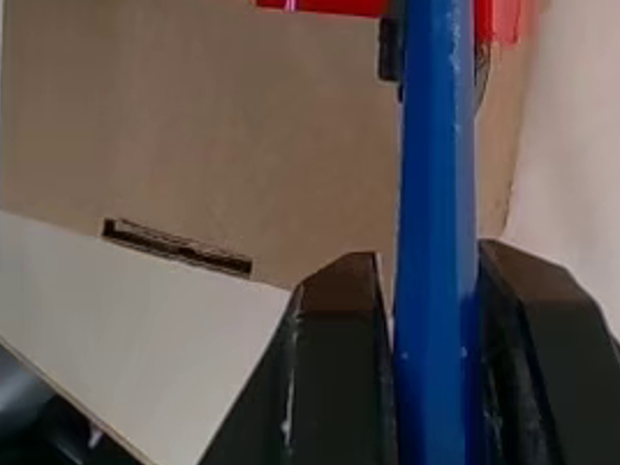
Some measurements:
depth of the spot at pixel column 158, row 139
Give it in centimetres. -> ~16.6 centimetres.
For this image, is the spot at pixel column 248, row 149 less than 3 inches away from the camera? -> No.
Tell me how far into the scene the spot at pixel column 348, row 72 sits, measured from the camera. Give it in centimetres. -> ~14.6 centimetres.
